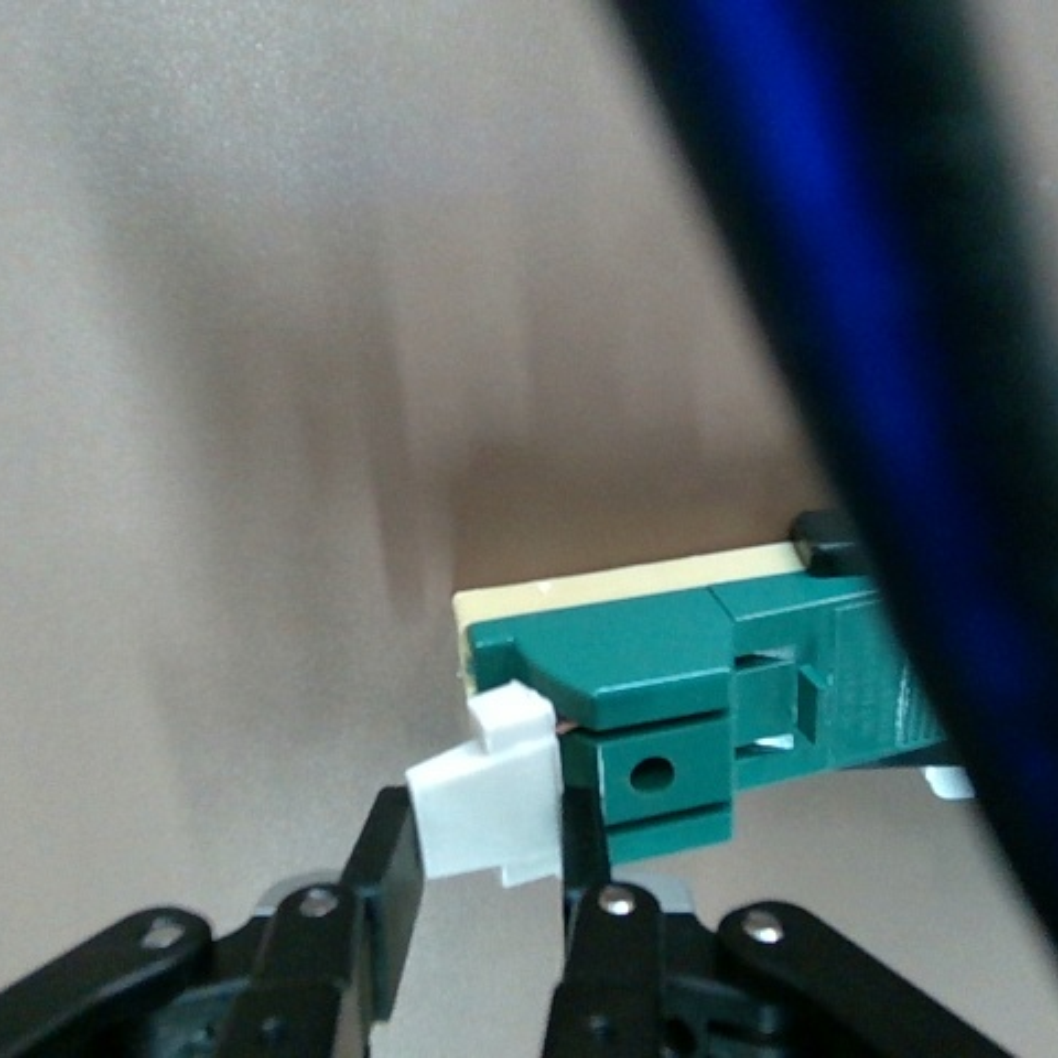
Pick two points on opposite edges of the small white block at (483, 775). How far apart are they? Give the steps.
True size ≈ 3.2 cm
Opposite edges: (471, 697), (499, 874)
Apparent size = √((499 − 471)² + (874 − 697)²) = 179 px
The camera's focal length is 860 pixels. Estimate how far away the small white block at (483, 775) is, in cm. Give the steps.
Distance from the camera = focal length × true size ÷ apparent size = 860 × 3.2 ÷ 179 = 15.4 cm
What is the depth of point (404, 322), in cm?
16.7
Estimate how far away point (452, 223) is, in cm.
16.3
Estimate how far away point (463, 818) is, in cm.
14.9
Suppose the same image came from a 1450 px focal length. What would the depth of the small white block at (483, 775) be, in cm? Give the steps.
Distance from the camera = focal length × true size ÷ apparent size = 1450 × 3.2 ÷ 179 = 25.9 cm
